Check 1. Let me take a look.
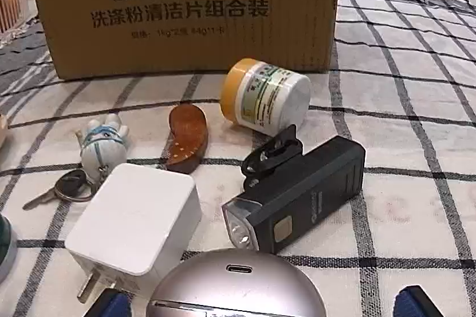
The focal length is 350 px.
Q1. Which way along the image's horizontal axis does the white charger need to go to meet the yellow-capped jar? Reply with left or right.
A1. Right.

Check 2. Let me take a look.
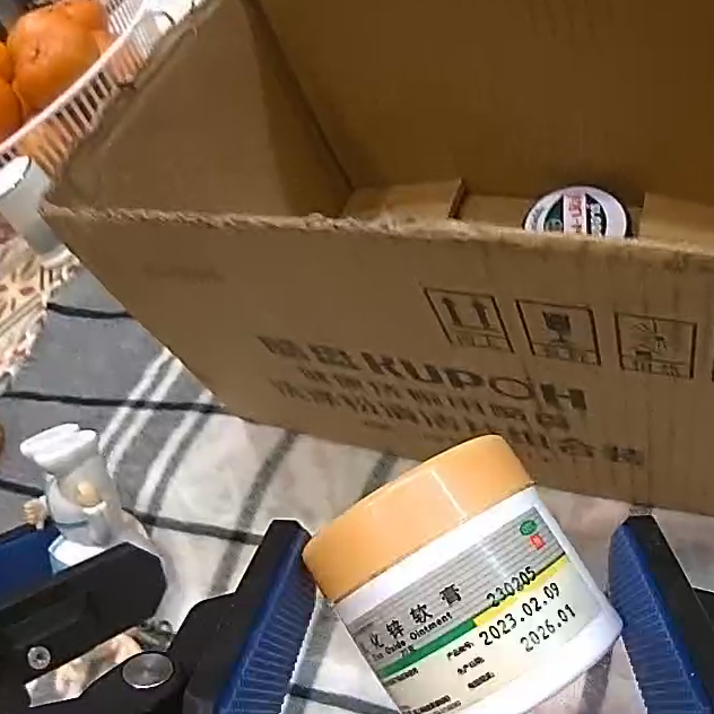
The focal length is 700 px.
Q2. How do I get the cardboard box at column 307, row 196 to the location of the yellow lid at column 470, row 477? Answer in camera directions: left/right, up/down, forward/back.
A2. Right 0.076 m, down 0.095 m, back 0.230 m.

